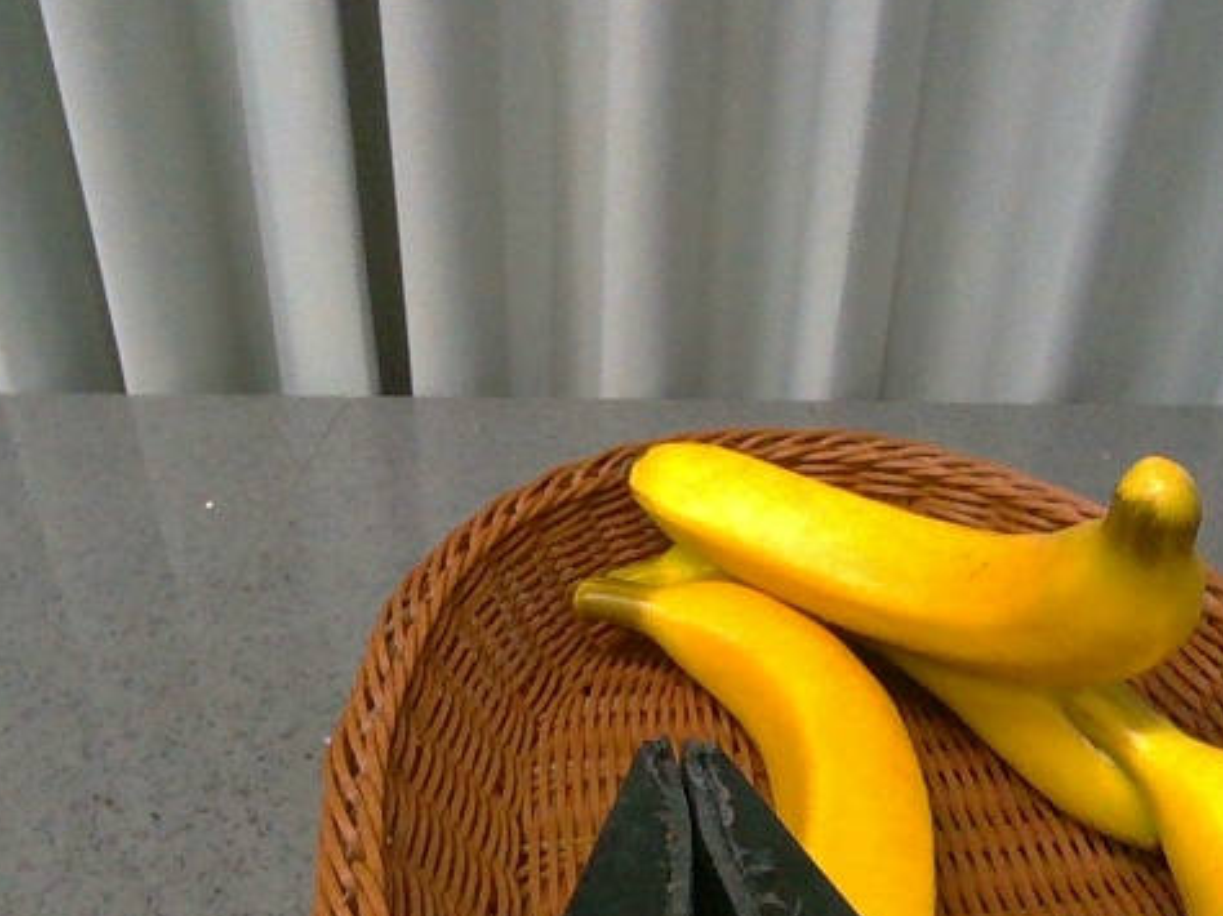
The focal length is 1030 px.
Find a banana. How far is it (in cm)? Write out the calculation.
Location: (829, 728)
Edge pixels: (768, 775), (875, 679)
Size in the image = √((875 - 768)² + (775 - 679)²) = 144 px
Actual size ≈ 4.2 cm
Depth = focal length · actual size / size in the image = 1030 · 4.2 / 144 = 30.0 cm
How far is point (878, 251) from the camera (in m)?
0.587
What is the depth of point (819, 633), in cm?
32.2
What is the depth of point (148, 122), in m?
0.552
